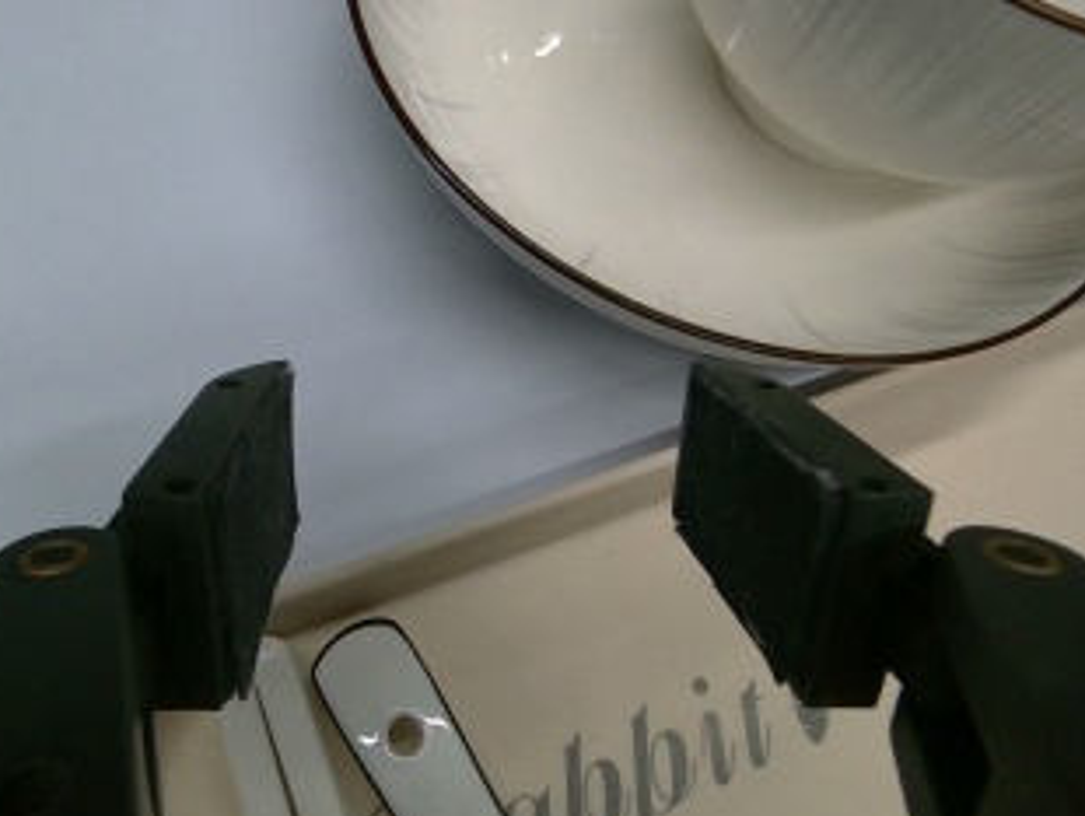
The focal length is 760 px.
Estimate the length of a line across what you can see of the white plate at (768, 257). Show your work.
Actual size ≈ 14.1 cm
Edge pixels: (375, 79), (1079, 293)
Size in pixels = √((1079 − 375)² + (293 − 79)²) = 736 px
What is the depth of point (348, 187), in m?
0.171
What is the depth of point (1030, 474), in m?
0.162
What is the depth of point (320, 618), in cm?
12.9
